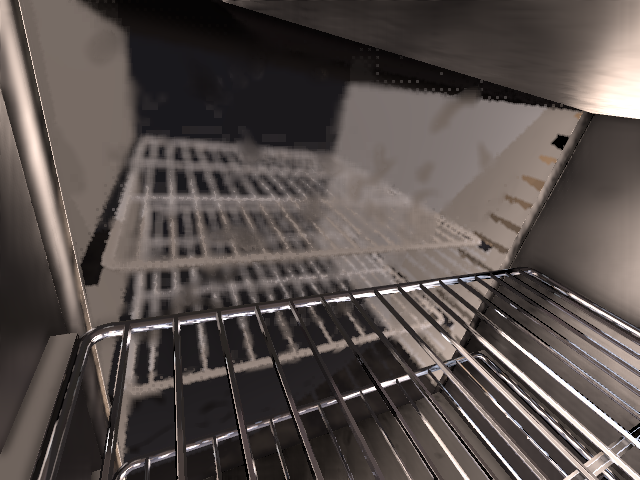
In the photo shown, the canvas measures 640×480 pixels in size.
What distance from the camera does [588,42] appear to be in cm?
9.7

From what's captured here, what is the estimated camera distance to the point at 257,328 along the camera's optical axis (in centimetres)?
26.1

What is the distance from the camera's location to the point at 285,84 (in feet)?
0.57

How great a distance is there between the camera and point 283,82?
0.17 metres

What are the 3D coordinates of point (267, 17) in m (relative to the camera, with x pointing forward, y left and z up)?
(0.156, 0.028, 0.117)

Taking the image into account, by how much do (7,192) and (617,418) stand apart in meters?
0.51

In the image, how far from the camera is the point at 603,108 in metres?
0.25

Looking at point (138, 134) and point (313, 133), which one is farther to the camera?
point (313, 133)

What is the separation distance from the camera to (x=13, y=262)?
12.9cm

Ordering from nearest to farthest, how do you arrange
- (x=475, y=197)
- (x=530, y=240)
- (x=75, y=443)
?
(x=75, y=443) < (x=475, y=197) < (x=530, y=240)

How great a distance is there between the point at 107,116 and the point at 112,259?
8.4 cm

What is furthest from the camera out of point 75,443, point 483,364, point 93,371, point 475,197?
point 483,364

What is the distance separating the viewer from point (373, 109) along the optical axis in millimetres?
206

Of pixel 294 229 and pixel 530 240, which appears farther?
pixel 530 240

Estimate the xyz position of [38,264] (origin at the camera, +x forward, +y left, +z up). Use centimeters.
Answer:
(15.2, 14.5, -1.3)

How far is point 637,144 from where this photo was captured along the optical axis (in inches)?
10.85

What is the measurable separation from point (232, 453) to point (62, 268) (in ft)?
0.94

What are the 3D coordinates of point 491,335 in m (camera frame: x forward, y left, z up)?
(0.412, -0.239, -0.133)

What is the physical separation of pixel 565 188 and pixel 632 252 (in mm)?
87

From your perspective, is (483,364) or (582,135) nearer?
(582,135)

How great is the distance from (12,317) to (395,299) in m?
0.29

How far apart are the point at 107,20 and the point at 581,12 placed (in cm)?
17.7

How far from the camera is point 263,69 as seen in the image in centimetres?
16.7
